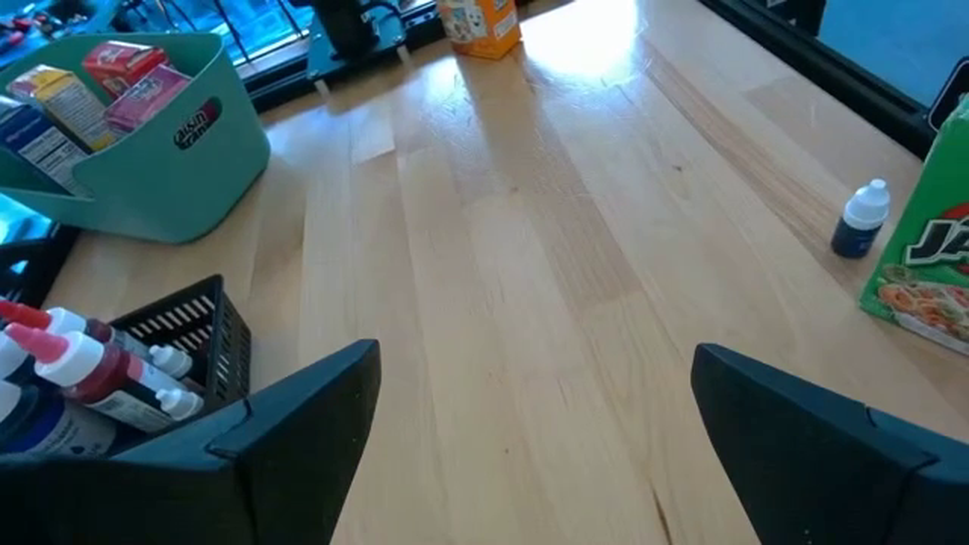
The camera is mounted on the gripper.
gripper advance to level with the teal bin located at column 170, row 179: 13 inches
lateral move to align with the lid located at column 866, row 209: right 7 inches
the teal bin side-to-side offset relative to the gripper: left 11 inches
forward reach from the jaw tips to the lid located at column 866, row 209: 6 inches
